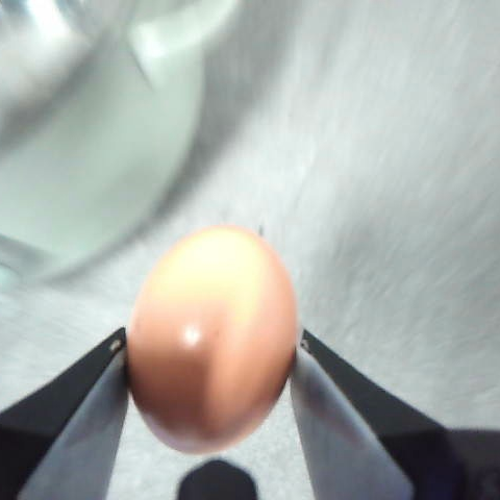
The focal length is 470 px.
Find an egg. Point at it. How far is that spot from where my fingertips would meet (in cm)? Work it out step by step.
Where the fingertips would meet: pixel (209, 339), depth ≈ 13.4 cm
Egg: pixel (209, 349), depth ≈ 10.0 cm
Forward = object depth − fingertip depth = 10.0 − 13.4 = -3.4 cm
Right of the fingertips ≈ 0.0 cm
Down from the fingertips ≈ -0.4 cm
Distance = √(forward² + right² + down²) = √((-3.4)² + 0.0² + (-0.4)²) = 3.4 cm
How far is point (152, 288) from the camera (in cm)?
11.3
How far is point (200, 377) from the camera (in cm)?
10.0
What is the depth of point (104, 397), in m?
0.101
